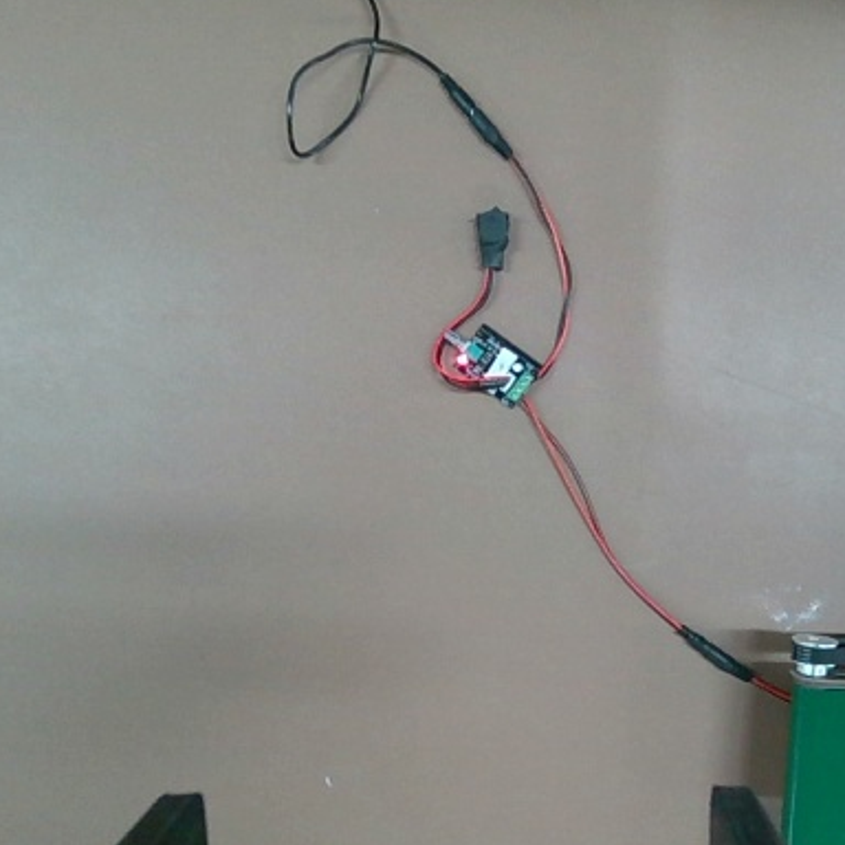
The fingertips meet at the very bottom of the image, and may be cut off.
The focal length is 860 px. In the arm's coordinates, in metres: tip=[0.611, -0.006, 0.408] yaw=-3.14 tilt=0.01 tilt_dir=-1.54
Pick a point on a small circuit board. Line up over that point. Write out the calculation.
Small circuit board: at (489, 357)
Going straight down, the gripper lands at: (503, 531)
Error right in the image ≈ -0.007 m
Error up in the image ≈ 0.117 m
Image right, in the arm's axes = (cos(yaw), sin(yaw)) = (cos(-3.14), sin(-3.14)) = (-1.000, -0.002)
Image up, in the arm's axes = (-sin(yaw), cos(yaw)) = (0.002, -1.000)
Move = error right × image right + error up × image up = -0.007 × (-1.000, -0.002) + 0.117 × (0.002, -1.000) = (0.007, -0.117) m
Goal = tip + move = (0.611, -0.006) + (0.007, -0.117) = (0.618, -0.123) m
Distance to move = √(0.007² + (-0.117)²) = 0.117 m
Already lined up (within 0.02 m)? 0.117 ≥ 0.02, so no
